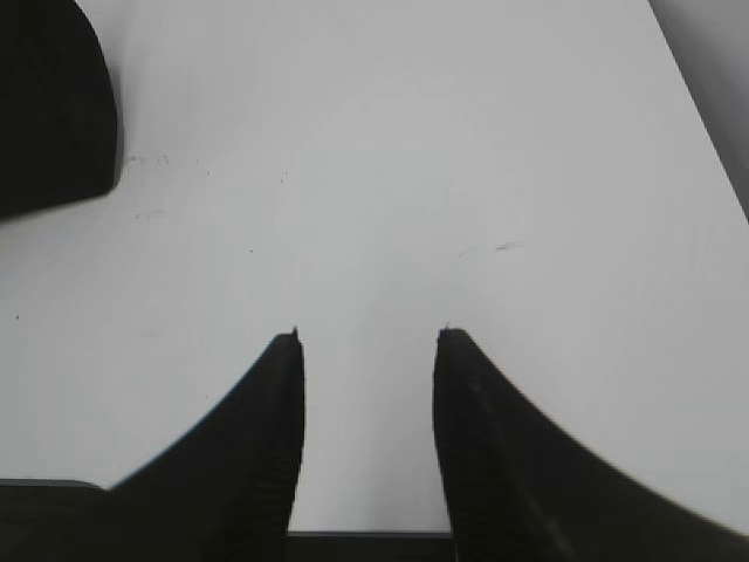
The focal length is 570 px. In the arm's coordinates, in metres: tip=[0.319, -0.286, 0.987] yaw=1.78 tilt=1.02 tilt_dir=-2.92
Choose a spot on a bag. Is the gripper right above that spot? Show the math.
Bag: at (47, 105)
Where the gripper would land: (376, 541)
Gap right in the picture ≈ -0.197 m
Gap up in the picture ≈ 0.235 m
Picture right, in the arm's axes = (cos(yaw), sin(yaw)) = (cos(1.78), sin(1.78)) = (-0.208, 0.978)
Picture up, in the arm's axes = (-sin(yaw), cos(yaw)) = (-0.978, -0.208)
Move = gap right × picture right + gap up × picture up = -0.197 × (-0.208, 0.978) + 0.235 × (-0.978, -0.208) = (-0.189, -0.242) m
Target = tip + move = (0.319, -0.286) + (-0.189, -0.242) = (0.130, -0.528) m
Distance to move = √((-0.189)² + (-0.242)²) = 0.307 m
Lined up (within 0.02 m)? 0.307 ≥ 0.02, so no
